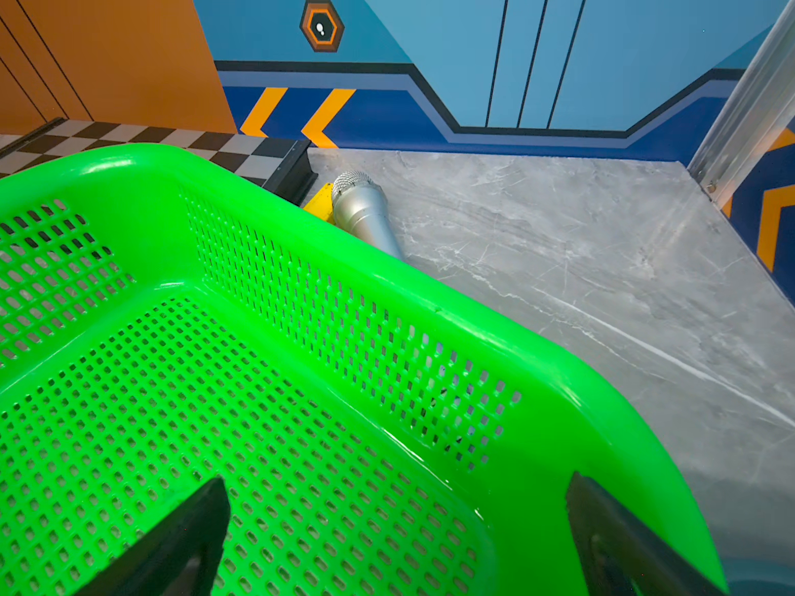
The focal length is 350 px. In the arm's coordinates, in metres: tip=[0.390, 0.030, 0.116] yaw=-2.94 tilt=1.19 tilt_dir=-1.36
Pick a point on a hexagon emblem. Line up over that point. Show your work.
Hexagon emblem: at (322, 26)
Spot straight below the gripper: (404, 557)
Error right in the picture: about -0.086 m
Error up in the picture: about 0.421 m
Picture right, in the arm's axes = (cos(yaw), sin(yaw)) = (cos(-2.94), sin(-2.94)) = (-0.980, -0.200)
Picture up, in the arm's axes = (-sin(yaw), cos(yaw)) = (0.200, -0.980)
Move = error right * picture right + error up * picture up = -0.086 * (-0.980, -0.200) + 0.421 * (0.200, -0.980) = (0.168, -0.395) m
New position = tip + move = (0.390, 0.030) + (0.168, -0.395) = (0.558, -0.365) m
Length of the move = sqrt(0.168^2 + (-0.395)^2) = 0.429 m
Lined up to begin with (within 0.02 m)? 0.429 >= 0.02, so no
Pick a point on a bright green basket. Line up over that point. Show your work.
Bright green basket: at (450, 324)
Spot straight below the gripper: (404, 557)
Error right in the picture: about 0.021 m
Error up in the picture: about 0.067 m
Picture right, in the arm's axes = (cos(yaw), sin(yaw)) = (cos(-2.94), sin(-2.94)) = (-0.980, -0.200)
Picture up, in the arm's axes = (-sin(yaw), cos(yaw)) = (0.200, -0.980)
Move = error right * picture right + error up * picture up = 0.021 * (-0.980, -0.200) + 0.067 * (0.200, -0.980) = (-0.007, -0.070) m
New position = tip + move = (0.390, 0.030) + (-0.007, -0.070) = (0.383, -0.040) m
Length of the move = sqrt((-0.007)^2 + (-0.070)^2) = 0.070 m
Lined up to begin with (within 0.02 m)? 0.070 >= 0.02, so no
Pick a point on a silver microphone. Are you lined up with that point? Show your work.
Silver microphone: at (361, 205)
Spot straight below the gripper: (404, 557)
Error right in the picture: about -0.035 m
Error up in the picture: about 0.222 m
Picture right, in the arm's axes = (cos(yaw), sin(yaw)) = (cos(-2.94), sin(-2.94)) = (-0.980, -0.200)
Picture up, in the arm's axes = (-sin(yaw), cos(yaw)) = (0.200, -0.980)
Move = error right * picture right + error up * picture up = -0.035 * (-0.980, -0.200) + 0.222 * (0.200, -0.980) = (0.079, -0.211) m
New position = tip + move = (0.390, 0.030) + (0.079, -0.211) = (0.469, -0.181) m
Length of the move = sqrt(0.079^2 + (-0.211)^2) = 0.225 m
Lined up (within 0.02 m)? 0.225 >= 0.02, so no
